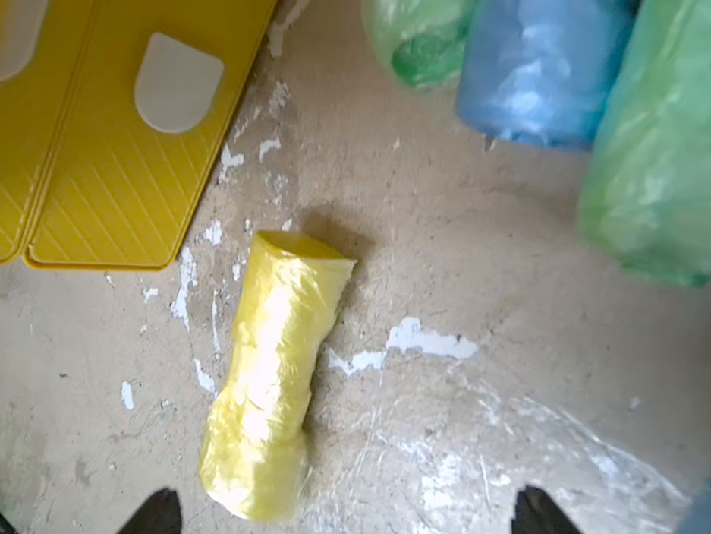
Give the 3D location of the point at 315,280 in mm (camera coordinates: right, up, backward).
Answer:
(-15, -4, -186)

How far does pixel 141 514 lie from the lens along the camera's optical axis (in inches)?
3.40

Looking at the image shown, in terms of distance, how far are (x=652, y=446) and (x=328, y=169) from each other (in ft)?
0.468

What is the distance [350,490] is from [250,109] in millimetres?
168

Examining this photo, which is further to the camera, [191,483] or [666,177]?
[191,483]

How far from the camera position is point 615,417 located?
14.4 cm

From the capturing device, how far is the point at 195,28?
21.3 centimetres

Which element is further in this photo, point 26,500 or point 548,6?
point 26,500

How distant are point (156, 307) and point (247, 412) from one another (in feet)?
0.412

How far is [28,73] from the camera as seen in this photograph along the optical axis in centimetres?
18.0

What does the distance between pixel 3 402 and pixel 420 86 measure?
0.449m

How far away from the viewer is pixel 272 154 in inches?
9.37

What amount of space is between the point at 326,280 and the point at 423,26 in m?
0.087

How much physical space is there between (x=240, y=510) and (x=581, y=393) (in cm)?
12.7

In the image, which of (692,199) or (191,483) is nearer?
(692,199)

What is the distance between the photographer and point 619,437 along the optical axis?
5.64 inches

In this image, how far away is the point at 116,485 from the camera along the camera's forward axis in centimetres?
31.2

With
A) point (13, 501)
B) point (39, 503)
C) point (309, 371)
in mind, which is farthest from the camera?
point (13, 501)

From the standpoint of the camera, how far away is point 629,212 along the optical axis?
0.374ft

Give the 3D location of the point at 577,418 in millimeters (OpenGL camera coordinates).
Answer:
(63, -39, -150)

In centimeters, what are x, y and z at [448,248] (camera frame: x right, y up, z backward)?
(3.2, 0.6, -17.8)

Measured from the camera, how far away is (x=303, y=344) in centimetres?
19.4

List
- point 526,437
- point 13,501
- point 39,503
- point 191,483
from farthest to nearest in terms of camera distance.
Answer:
1. point 13,501
2. point 39,503
3. point 191,483
4. point 526,437
